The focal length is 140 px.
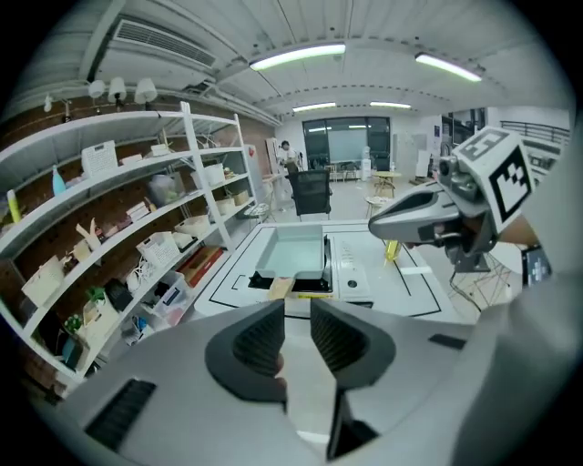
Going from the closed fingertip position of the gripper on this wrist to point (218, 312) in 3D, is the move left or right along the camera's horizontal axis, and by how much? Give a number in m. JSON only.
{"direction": "left", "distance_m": 0.246}

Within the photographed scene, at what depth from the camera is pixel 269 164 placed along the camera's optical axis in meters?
4.35

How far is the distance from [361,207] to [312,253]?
2.92 meters

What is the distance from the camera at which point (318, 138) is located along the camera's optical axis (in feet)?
15.82

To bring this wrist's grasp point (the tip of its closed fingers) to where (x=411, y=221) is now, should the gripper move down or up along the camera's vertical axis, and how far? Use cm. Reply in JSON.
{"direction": "up", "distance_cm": 6.5}

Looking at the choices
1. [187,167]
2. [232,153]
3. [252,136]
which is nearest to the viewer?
[187,167]

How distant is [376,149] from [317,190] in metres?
4.94

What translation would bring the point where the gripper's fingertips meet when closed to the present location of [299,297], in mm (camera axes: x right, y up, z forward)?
(5, -98, 192)

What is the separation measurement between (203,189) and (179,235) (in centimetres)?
54.5

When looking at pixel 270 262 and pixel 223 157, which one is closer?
pixel 270 262

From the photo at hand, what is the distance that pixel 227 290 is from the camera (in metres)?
0.44

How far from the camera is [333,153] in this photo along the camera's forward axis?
499.9 cm

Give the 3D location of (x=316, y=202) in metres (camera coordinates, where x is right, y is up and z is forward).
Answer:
(0.311, 0.403, 1.818)

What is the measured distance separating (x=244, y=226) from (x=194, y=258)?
1052 mm

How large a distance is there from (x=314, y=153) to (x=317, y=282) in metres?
5.94

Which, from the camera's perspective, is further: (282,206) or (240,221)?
(282,206)

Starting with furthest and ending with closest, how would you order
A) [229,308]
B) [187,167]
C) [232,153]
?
1. [232,153]
2. [187,167]
3. [229,308]

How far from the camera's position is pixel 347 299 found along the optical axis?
27.0 cm

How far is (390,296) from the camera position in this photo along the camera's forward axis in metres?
0.33

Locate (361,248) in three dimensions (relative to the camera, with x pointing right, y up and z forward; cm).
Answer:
(27.6, -6.8, 52.7)

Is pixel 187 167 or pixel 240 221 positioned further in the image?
pixel 240 221

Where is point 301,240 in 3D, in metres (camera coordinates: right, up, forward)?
(0.025, -0.028, 0.447)

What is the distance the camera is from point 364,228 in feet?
2.12

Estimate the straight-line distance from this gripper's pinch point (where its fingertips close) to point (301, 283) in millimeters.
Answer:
233

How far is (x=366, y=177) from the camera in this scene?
4.73m

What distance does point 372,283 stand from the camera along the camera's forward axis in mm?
385

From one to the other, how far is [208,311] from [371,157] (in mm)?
6332
